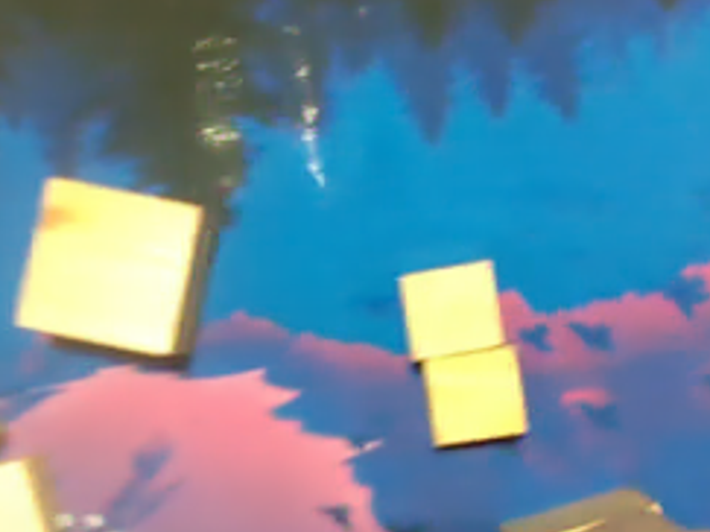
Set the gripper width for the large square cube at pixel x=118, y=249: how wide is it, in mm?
55

